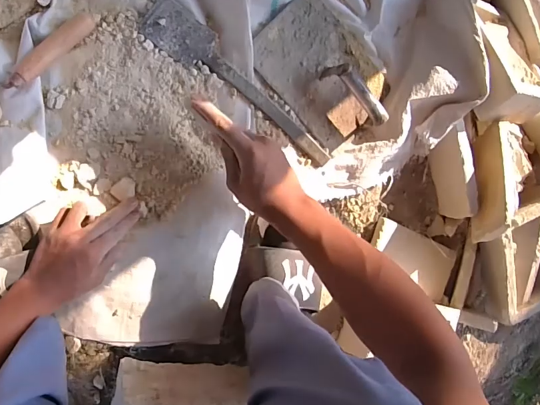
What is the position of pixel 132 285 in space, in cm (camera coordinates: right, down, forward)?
(-18.2, 11.3, 52.4)

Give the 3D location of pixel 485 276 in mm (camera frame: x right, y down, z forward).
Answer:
(449, 130, 738)

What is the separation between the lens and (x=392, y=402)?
0.690 ft

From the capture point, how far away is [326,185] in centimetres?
61.6

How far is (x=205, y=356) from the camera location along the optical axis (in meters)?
0.586

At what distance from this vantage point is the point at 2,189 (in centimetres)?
44.6

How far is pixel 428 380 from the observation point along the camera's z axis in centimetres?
34.3

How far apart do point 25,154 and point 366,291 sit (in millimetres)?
443

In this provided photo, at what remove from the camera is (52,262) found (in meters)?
0.426

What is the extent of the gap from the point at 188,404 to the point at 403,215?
18.65 inches

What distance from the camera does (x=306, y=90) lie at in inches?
23.29

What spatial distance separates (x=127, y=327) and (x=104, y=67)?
361 mm

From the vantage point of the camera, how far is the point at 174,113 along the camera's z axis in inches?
20.98

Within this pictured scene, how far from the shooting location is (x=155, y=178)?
1.743ft

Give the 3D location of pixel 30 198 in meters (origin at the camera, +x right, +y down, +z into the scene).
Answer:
(-0.304, -0.008, 0.463)
